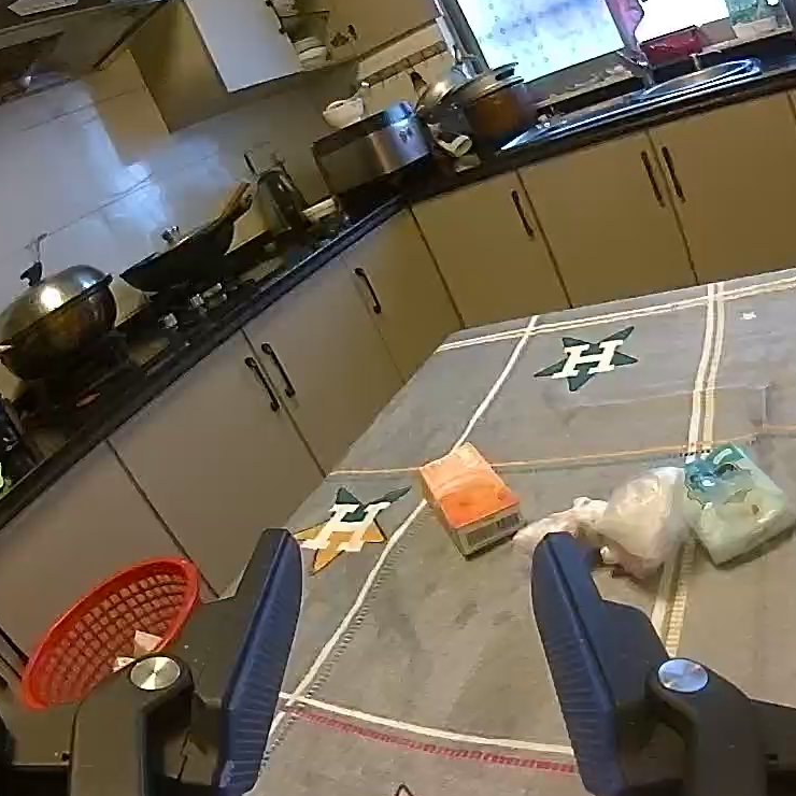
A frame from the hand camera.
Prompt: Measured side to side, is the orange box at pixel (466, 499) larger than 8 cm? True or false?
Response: False.

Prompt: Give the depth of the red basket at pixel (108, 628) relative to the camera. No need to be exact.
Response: 59 cm.

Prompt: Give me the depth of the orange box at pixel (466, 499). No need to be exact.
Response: 45 cm.

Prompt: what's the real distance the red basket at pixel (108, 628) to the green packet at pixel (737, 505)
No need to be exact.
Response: 59 cm.

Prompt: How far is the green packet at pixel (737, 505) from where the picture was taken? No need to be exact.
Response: 33 cm.

